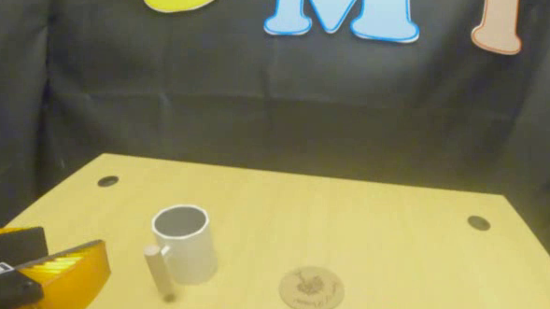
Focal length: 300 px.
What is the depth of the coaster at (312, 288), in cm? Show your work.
Physical size ≈ 9.2 cm
Opposite edges: (278, 290), (344, 290)
Size in pixels = 344 − 278 = 66 px
Depth = focal length × physical size ÷ size in pixels = 300 × 9.2 ÷ 66 = 41.8 cm
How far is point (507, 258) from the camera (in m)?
0.47
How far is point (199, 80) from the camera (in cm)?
72.6
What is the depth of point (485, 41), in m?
0.55
